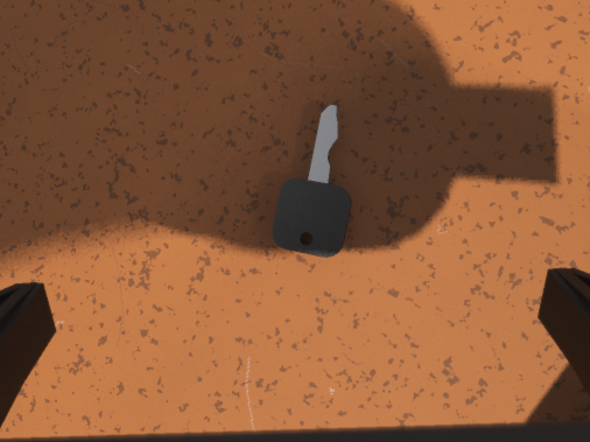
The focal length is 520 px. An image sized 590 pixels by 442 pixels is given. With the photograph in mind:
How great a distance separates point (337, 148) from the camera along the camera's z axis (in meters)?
0.158

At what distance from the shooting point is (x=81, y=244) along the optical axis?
0.570 feet

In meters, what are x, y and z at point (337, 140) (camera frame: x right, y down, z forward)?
(0.013, -0.025, 0.158)

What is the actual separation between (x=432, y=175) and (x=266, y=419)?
3.49 inches

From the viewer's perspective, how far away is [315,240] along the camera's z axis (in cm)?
15.5

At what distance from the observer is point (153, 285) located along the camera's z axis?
16.8 centimetres

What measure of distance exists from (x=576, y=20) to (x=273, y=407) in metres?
0.144

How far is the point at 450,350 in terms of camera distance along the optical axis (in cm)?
14.9

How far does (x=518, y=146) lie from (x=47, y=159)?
152 millimetres

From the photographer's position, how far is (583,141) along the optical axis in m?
0.144

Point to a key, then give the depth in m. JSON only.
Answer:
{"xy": [314, 201], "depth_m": 0.155}

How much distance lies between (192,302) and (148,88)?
0.237ft

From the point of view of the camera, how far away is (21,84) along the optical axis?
7.11 inches

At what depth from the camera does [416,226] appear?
0.152 metres

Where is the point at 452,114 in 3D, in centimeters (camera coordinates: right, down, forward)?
(4.7, -3.1, 15.1)
